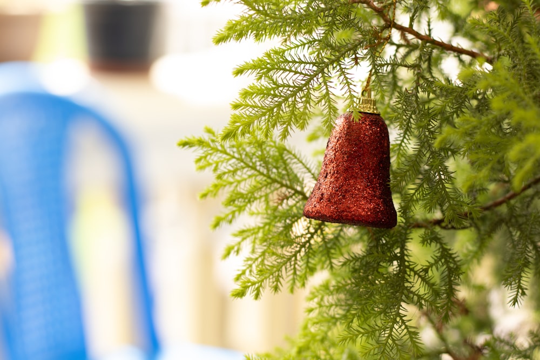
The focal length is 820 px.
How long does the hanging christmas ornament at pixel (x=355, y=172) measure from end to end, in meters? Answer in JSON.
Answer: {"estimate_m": 0.064}
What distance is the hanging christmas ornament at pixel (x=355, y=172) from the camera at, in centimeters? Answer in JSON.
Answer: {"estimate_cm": 38.2}
